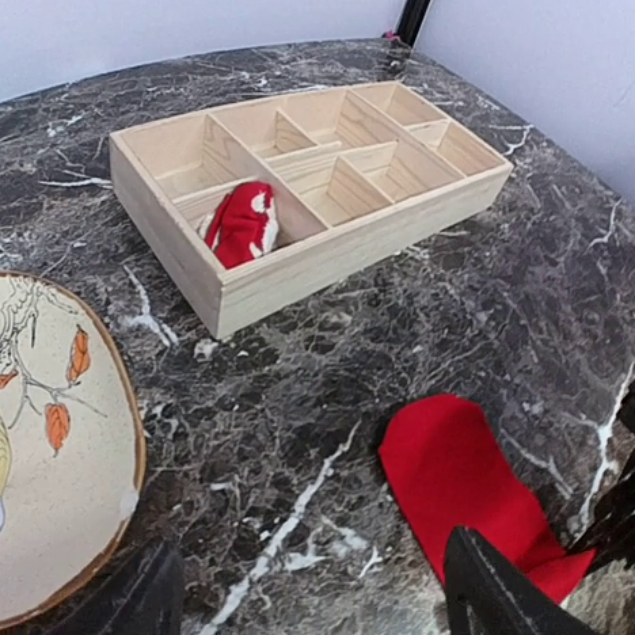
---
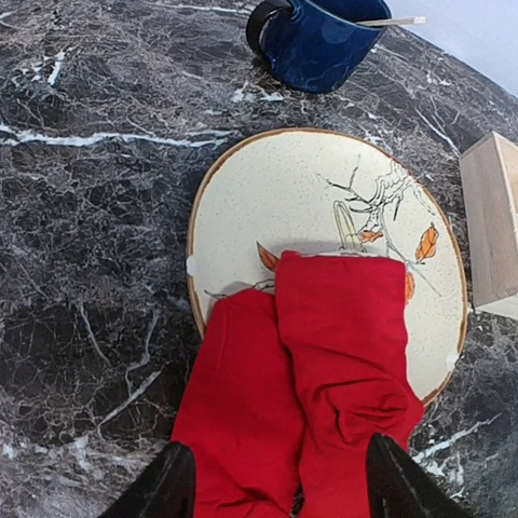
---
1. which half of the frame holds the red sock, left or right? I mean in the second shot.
Right.
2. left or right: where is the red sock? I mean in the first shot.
Right.
